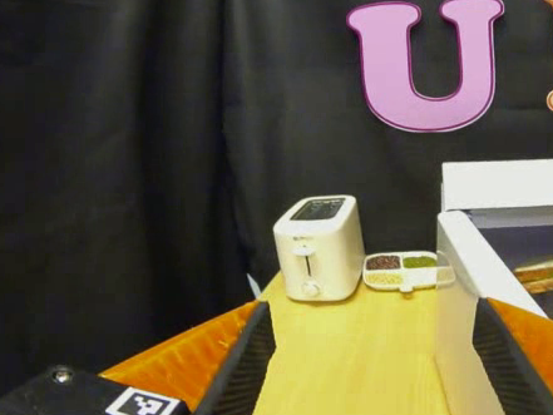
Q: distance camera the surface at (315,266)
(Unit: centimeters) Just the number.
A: 63.3
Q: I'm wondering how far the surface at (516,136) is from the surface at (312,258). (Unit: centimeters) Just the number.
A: 46.9
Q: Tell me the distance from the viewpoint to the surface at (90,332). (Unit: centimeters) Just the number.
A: 58.2
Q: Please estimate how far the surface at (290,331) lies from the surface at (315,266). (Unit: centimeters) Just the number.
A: 12.6
